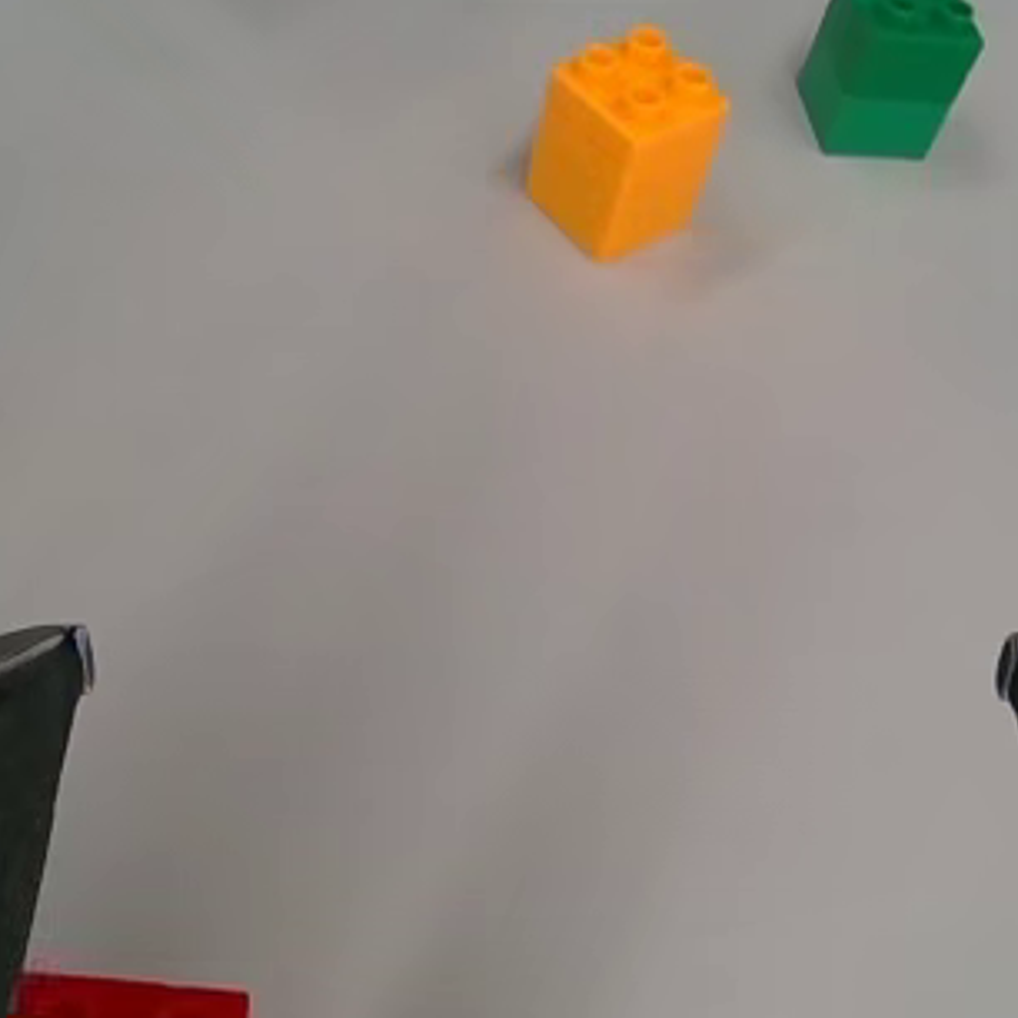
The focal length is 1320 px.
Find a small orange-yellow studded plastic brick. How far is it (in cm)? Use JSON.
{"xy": [630, 131], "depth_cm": 28.5}
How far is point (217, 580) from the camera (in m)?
0.252
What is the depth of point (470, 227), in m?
0.316
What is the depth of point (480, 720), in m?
0.241
